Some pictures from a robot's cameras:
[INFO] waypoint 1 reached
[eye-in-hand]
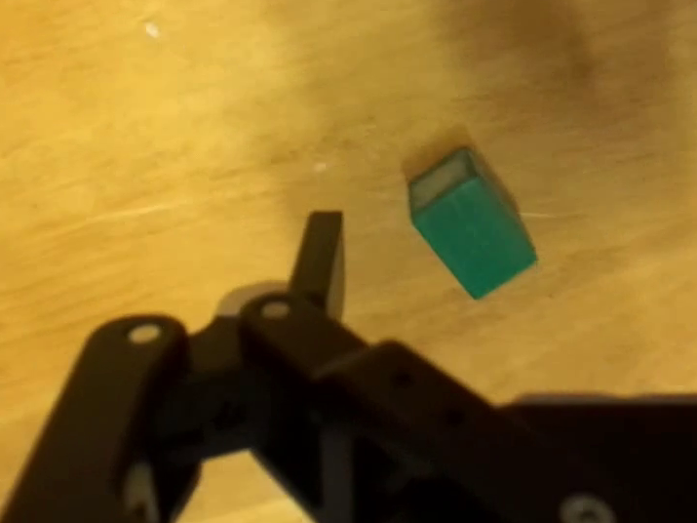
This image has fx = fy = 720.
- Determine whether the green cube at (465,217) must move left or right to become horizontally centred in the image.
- left
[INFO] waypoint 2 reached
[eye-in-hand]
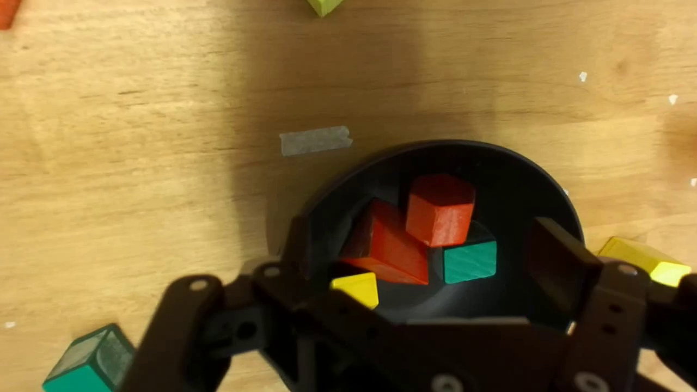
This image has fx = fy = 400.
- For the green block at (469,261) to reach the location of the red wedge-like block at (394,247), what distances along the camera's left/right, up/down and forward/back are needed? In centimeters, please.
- left 4 cm, up 1 cm and back 1 cm
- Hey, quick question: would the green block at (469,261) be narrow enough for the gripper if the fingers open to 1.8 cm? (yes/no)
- no
